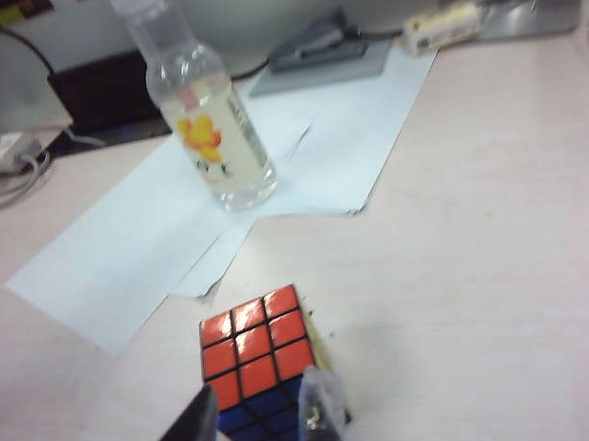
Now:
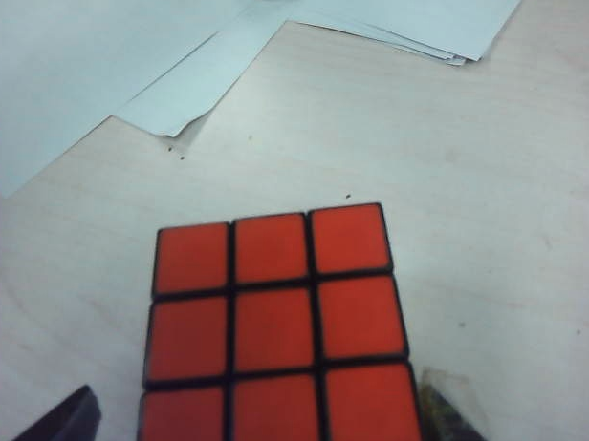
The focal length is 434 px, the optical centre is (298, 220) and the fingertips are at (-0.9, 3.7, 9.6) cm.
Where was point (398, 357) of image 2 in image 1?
[303, 336]
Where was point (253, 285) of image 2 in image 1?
[242, 330]
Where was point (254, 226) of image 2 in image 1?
[240, 308]
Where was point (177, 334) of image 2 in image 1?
[214, 358]
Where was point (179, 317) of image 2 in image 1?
[213, 351]
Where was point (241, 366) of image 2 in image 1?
[241, 360]
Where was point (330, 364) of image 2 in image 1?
[276, 348]
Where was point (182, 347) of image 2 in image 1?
[216, 362]
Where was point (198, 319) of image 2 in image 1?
[221, 349]
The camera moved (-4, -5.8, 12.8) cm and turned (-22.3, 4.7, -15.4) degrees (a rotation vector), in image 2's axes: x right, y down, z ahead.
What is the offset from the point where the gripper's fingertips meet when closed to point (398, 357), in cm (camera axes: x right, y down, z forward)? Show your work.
In image 1: (303, 336)
Lens distortion: small
Without the rotation = (303, 336) rotated by (22.3, -4.7, 15.4) degrees = (260, 159)
Disparity in y = 159 − 357 = -198 px
Pixels from centre = 159 − 220 = -61 px
Depth = (focal length × move down − pixels from centre × move ahead) ÷ disparity = (434 × (-5.8) − (-61) × 12.8) ÷ (-198) = (-2517.2 − (-780.8)) ÷ (-198) = -1736.4 ÷ (-198) = 8.8 cm
Right of the camera = (x − centre x) × depth ÷ focal length = (398 − 298) × 8.8 ÷ 434 = 2.0 cm
Down from the camera = (y − centre y) × depth ÷ focal length = (357 − 220) × 8.8 ÷ 434 = 2.8 cm
From the fingertips = (right, down, depth) − fingertips = (2.0, 2.8, 8.8) − (-0.9, 3.7, 9.6) = (2.9, -0.9, -0.8) cm
Would the fingertips close on that exact spot? maybe
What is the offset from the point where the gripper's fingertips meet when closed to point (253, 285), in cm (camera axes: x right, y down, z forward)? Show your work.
In image 1: (242, 330)
Lens distortion: small
Without the rotation = (242, 330) rotated by (22.3, -4.7, 15.4) degrees = (202, 137)
Disparity in y = 137 − 285 = -148 px
Pixels from centre = 137 − 220 = -83 px
Depth = (focal length × move down − pixels from centre × move ahead) ÷ disparity = (434 × (-5.8) − (-83) × 12.8) ÷ (-148) = (-2517.2 − (-1062.4)) ÷ (-148) = -1454.8 ÷ (-148) = 9.8 cm
Right of the camera = (x − centre x) × depth ÷ focal length = (253 − 298) × 9.8 ÷ 434 = -1.0 cm
Down from the camera = (y − centre y) × depth ÷ focal length = (285 − 220) × 9.8 ÷ 434 = 1.5 cm
From the fingertips = (right, down, depth) − fingertips = (-1.0, 1.5, 9.8) − (-0.9, 3.7, 9.6) = (-0.1, -2.2, 0.2) cm
Would the fingertips close on that exact spot? maybe
